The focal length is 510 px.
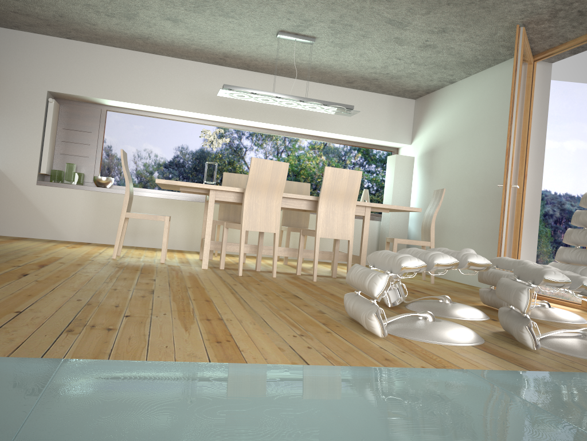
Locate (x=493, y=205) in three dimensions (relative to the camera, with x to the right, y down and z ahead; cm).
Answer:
(213, 0, 541)

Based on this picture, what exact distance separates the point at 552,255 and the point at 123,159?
55.8 ft

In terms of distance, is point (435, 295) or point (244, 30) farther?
point (244, 30)

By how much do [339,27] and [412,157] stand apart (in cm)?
248

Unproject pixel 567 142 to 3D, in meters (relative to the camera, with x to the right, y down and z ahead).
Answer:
(9.65, -2.20, 17.92)

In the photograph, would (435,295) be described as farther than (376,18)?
No

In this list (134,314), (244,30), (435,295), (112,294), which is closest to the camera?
(134,314)

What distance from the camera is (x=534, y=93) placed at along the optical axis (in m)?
5.34

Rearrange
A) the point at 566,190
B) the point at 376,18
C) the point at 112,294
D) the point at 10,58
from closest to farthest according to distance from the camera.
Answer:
the point at 112,294 < the point at 376,18 < the point at 10,58 < the point at 566,190

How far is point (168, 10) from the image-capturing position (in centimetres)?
500

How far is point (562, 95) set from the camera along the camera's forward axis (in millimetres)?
17969

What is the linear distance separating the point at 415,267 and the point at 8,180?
543 centimetres

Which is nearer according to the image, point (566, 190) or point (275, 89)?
point (275, 89)

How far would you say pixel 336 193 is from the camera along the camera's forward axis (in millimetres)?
4544

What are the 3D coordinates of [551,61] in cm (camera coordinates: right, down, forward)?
(272, -151, 535)

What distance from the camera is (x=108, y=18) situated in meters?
5.39

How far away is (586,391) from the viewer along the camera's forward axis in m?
1.81

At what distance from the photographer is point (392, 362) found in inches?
77.0

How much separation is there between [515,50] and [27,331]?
14.2 feet

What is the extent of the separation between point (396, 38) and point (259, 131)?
2.66 metres

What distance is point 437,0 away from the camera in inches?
166

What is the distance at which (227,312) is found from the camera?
2.64 meters

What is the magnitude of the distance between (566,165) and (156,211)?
16.2 m
